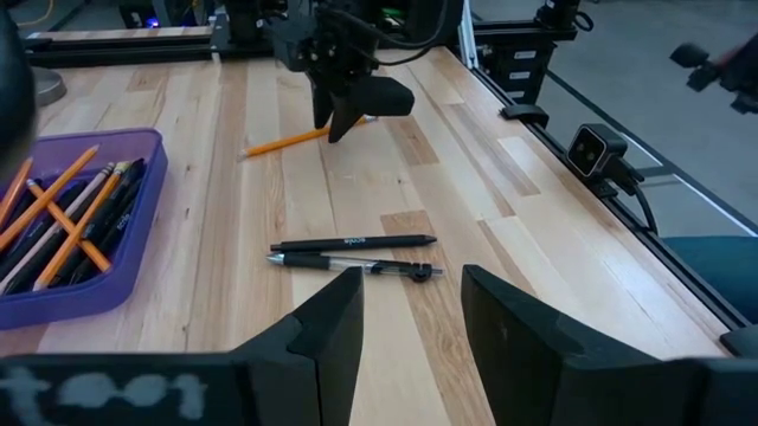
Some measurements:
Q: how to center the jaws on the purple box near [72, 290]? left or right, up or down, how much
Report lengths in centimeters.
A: 22.1cm left and 8.0cm down
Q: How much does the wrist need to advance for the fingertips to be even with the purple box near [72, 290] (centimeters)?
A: 12.9cm
